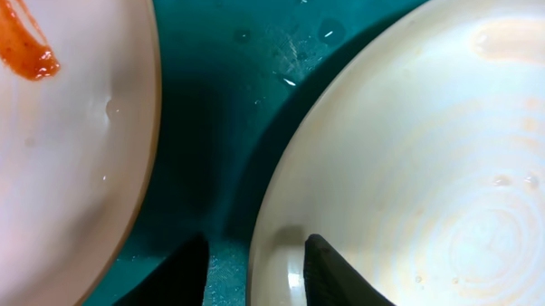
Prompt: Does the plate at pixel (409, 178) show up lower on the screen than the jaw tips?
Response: no

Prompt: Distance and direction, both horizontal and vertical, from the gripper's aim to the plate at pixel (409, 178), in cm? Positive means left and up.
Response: [-5.5, +1.6]

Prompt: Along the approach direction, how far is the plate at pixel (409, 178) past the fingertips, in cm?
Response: 1.7

